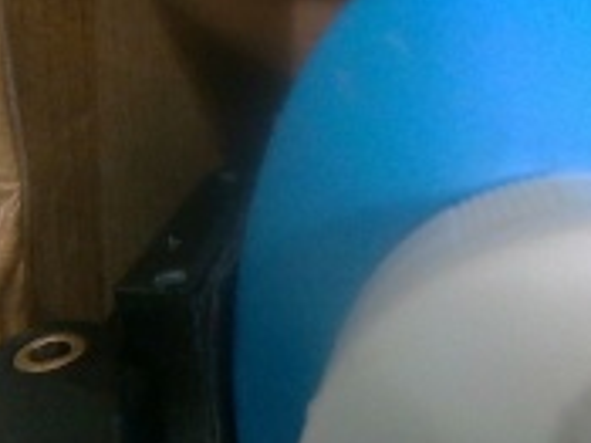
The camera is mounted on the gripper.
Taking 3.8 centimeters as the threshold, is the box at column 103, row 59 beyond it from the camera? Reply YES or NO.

YES

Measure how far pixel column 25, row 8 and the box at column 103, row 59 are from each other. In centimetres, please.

~1.7 centimeters

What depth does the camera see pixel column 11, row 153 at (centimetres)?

~7.4 centimeters

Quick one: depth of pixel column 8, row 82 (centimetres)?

~7.3 centimeters

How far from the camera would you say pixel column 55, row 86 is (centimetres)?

~8.2 centimeters

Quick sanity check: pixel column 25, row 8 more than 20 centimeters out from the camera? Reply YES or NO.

NO

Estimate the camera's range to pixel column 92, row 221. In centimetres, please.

~8.7 centimeters

